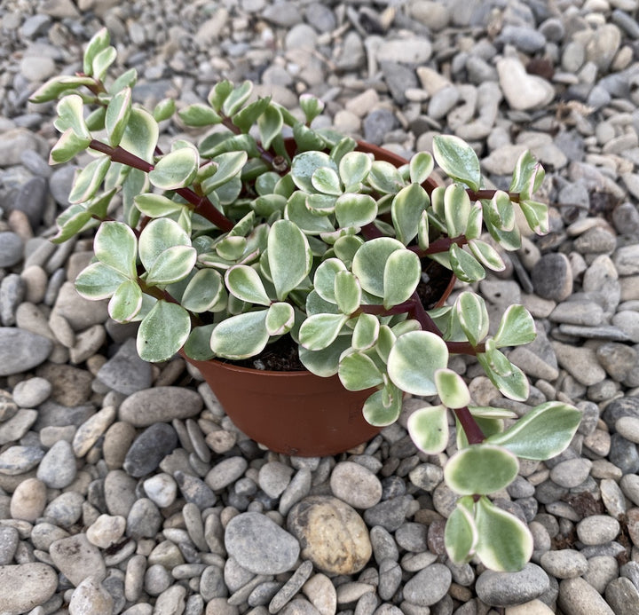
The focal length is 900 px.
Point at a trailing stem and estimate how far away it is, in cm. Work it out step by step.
Position in the image: (185, 193)
Edges: (94, 138), (232, 225)
Size in pixels = √((232 - 94)² + (225 - 138)²) = 163 px
Real size ≈ 5.6 cm
Distance from the camera = focal length × real size / size in pixels = 900 × 5.6 / 163 = 30.9 cm
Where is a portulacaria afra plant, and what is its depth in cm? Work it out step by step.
Position in the image: (311, 265)
Edges: (41, 88), (573, 434)
Size in pixels = √((573 - 41)² + (434 - 88)²) = 635 px
Real size ≈ 20.9 cm
Distance from the camera = focal length × real size / size in pixels = 900 × 20.9 / 635 = 29.6 cm
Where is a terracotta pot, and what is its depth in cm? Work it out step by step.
Position in the image: (295, 396)
Edges: (268, 446), (404, 161)
Size in pixels = √((404 - 268)² + (446 - 161)²) = 316 px
Real size ≈ 11.8 cm
Distance from the camera = focal length × real size / size in pixels = 900 × 11.8 / 316 = 33.6 cm
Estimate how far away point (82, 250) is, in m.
0.438
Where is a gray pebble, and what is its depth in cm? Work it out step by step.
Position in the image: (160, 406)
Edges: (118, 411), (201, 399)
Size in pixels = √((201 - 118)² + (411 - 399)²) = 84 px
Real size ≈ 3.6 cm
Distance from the camera = focal length × real size / size in pixels = 900 × 3.6 / 84 = 38.6 cm
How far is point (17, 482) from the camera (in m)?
0.373
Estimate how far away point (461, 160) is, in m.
0.309
